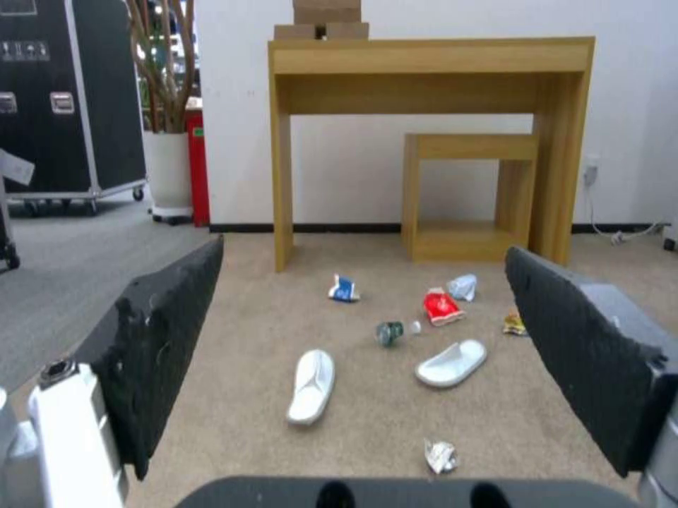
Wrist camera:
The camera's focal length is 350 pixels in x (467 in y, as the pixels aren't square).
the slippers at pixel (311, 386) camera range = 89.0 cm
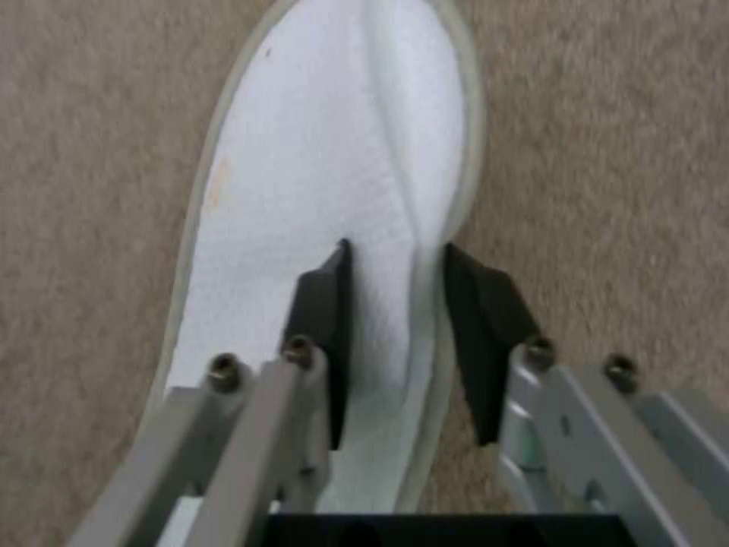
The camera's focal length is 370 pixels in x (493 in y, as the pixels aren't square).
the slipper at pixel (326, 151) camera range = 14.5 cm
